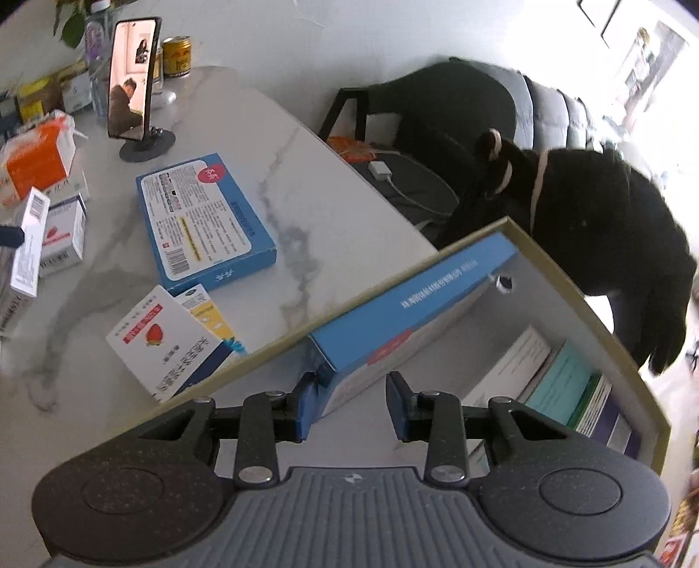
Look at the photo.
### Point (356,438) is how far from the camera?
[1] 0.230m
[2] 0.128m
1

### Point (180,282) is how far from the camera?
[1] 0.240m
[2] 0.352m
1

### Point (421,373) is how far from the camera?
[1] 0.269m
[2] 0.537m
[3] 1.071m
1

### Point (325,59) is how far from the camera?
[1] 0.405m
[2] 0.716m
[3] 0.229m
2

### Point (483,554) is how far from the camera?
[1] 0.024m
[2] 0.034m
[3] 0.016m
2

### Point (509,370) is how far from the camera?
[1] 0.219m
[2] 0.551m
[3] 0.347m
1

